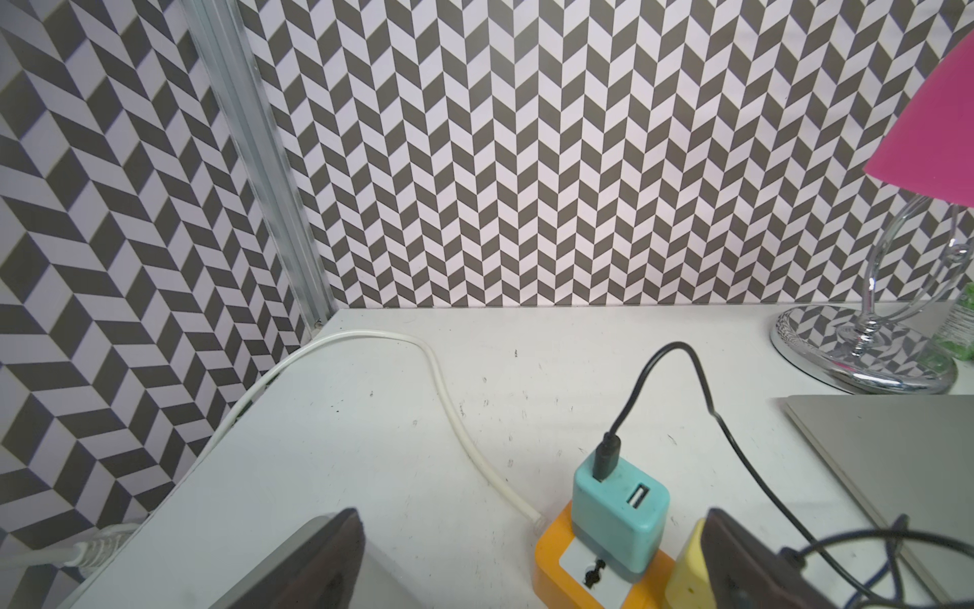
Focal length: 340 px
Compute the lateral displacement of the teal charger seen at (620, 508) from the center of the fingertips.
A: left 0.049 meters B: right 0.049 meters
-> B
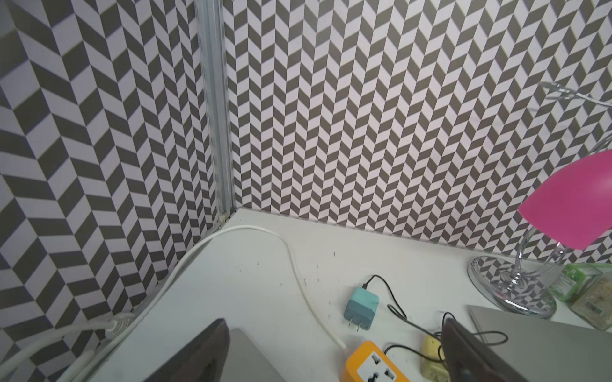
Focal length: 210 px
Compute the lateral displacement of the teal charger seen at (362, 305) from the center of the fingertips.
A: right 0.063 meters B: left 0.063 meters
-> A
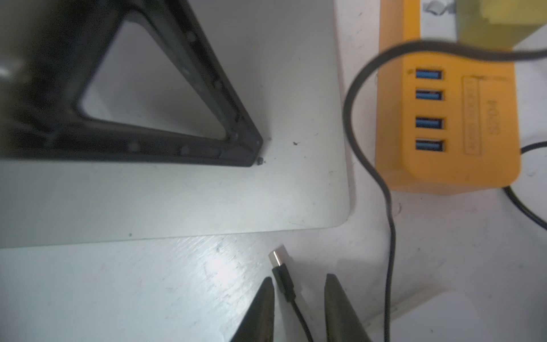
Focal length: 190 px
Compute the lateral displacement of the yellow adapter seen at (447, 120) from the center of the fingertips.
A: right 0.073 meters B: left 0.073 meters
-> A
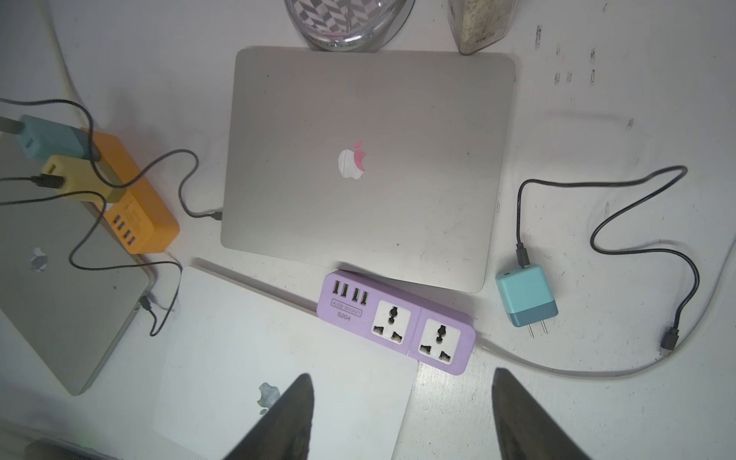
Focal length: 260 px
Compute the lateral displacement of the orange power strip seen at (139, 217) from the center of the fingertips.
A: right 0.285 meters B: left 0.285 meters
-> B
